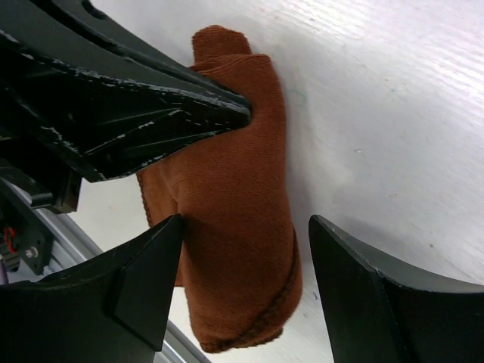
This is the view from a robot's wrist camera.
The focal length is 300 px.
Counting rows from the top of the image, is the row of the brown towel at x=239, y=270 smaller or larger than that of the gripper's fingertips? The row number is larger for the brown towel at x=239, y=270.
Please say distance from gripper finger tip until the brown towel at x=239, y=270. About 0.024 m from the brown towel at x=239, y=270.
